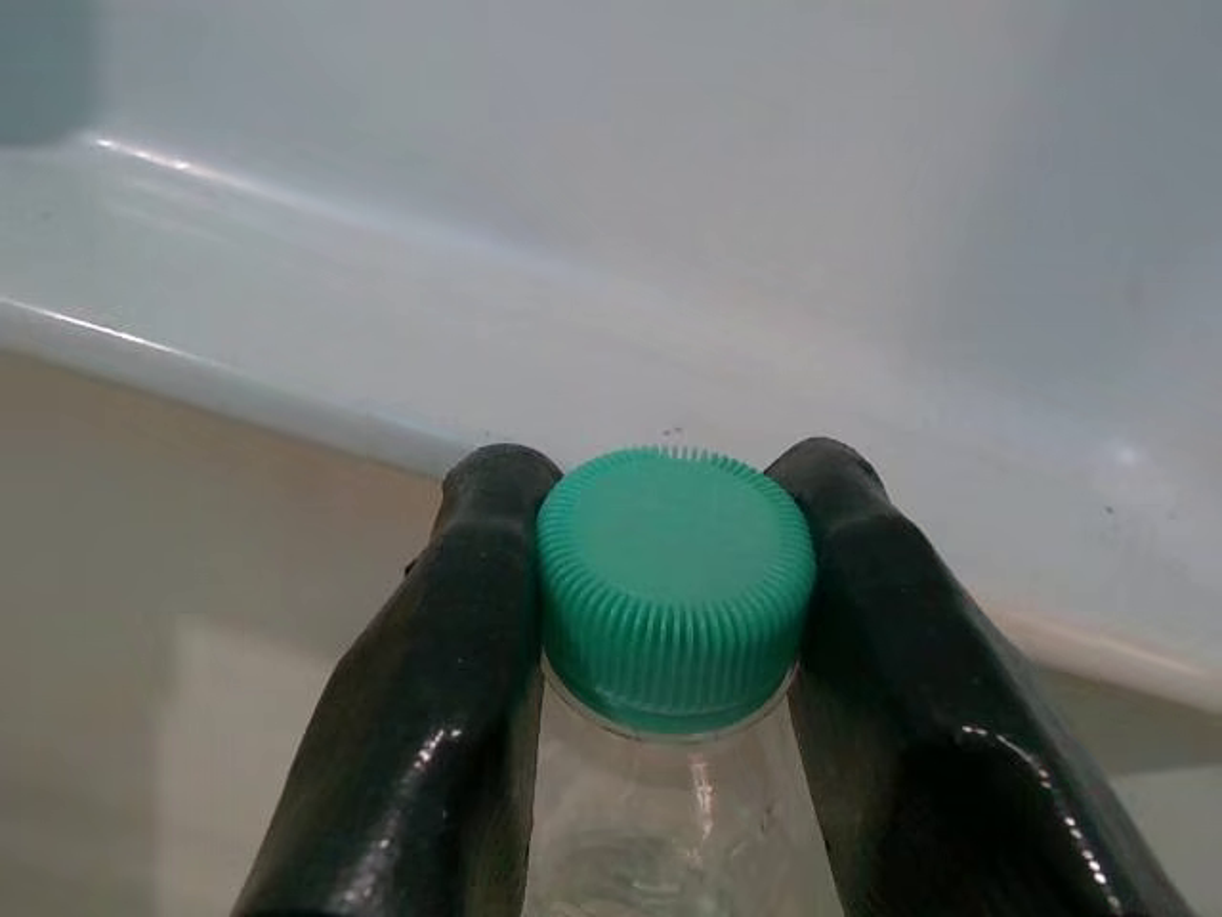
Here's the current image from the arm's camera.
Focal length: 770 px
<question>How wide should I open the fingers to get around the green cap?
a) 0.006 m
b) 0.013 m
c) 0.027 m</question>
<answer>c)</answer>
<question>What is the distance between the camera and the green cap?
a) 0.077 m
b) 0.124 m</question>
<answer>a)</answer>
